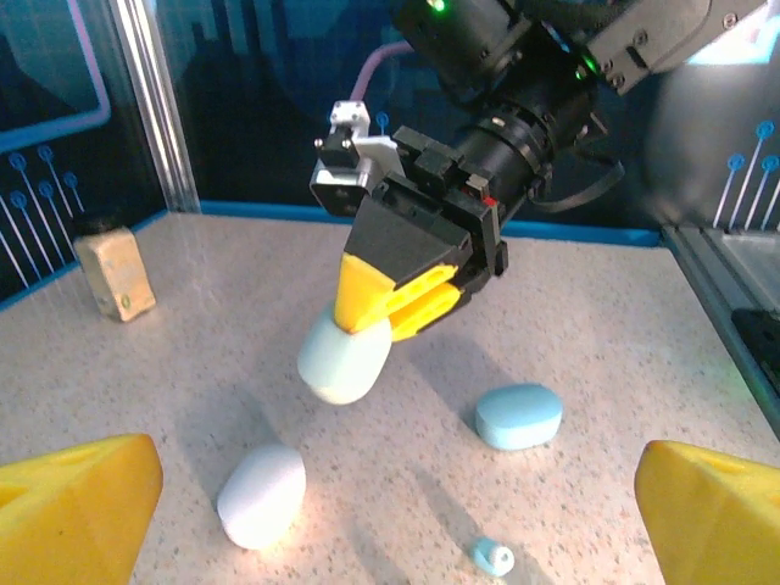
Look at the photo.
How far is the white case at column 262, row 494 from me, looking through this camera?
A: 0.267 metres B: 0.035 metres C: 0.069 metres D: 0.136 metres
A
The tiny teal earbud — depth?
A: 0.242 metres B: 0.137 metres C: 0.756 metres D: 0.428 metres
A
The teal case at column 519, row 416: how wide?
A: 0.021 metres B: 0.042 metres C: 0.011 metres D: 0.005 metres
B
Please report the distance between the lens and the teal case at column 519, row 416.
A: 0.187 metres B: 0.066 metres C: 0.316 metres D: 0.111 metres
C
What's the end-to-end length of the teal case at column 519, row 416?
A: 0.031 metres B: 0.123 metres C: 0.248 metres D: 0.061 metres
D
